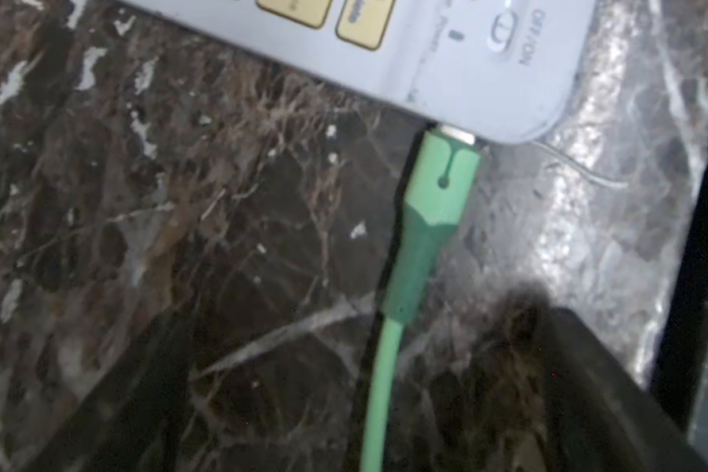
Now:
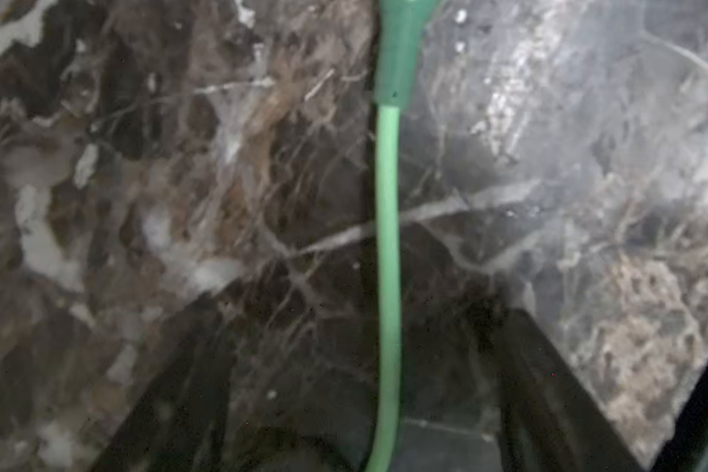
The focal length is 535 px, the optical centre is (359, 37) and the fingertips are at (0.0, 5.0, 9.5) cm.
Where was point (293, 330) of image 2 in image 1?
[198, 461]
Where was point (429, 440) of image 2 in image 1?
out of view
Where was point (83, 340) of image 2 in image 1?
out of view
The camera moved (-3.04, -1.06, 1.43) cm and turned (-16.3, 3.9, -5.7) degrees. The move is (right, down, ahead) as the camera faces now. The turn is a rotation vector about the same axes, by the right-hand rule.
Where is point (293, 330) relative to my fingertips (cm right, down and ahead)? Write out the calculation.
Match in image 1: (198, 461)
Lens distortion: small
Corrected for the turn = (198, 461) rotated by (16.3, -3.9, 5.7) degrees = (156, 244)
Shift in x = 156 - 293 = -137 px
Pixels from centre = 156 - 359 = -203 px
Depth = (focal length × move right - pixels from centre × move ahead) / shift = (535 × (-3.04) - (-203) × 1.43) / (-137) = (-1626.4 - (-290.29)) / (-137) = -1336.11 / (-137) = 9.8 cm
Right of the camera ≈ -1.2 cm
Down from the camera ≈ 5.0 cm
Offset = (right, down, depth) - fingertips = (-1.2, 5.0, 9.8) - (0.0, 5.0, 9.5) = (-1.2, 0.0, 0.3) cm
Would closing now pinch that exact spot? yes
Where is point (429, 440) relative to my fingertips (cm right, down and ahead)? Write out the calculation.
Match in image 1: out of view, so can't triangulate
Estimated depth ≈ 10.0 cm
Right of the camera ≈ 1.3 cm
Down from the camera ≈ 7.1 cm
Offset = (right, down, depth) - fingertips = (1.3, 7.1, 10.0) - (0.0, 5.0, 9.5) = (1.3, 2.1, 0.5) cm
Would closing now pinch that exact spot? no
